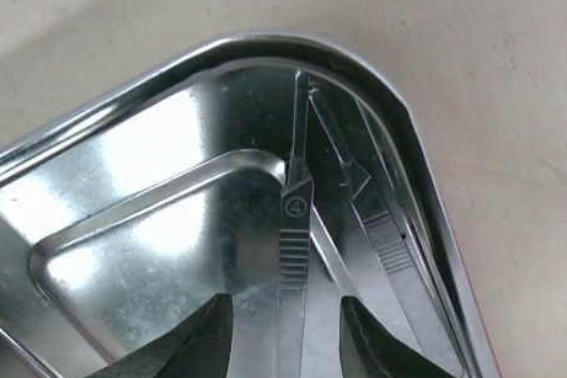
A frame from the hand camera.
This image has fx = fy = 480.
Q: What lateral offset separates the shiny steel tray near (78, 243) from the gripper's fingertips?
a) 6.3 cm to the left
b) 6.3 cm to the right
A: a)
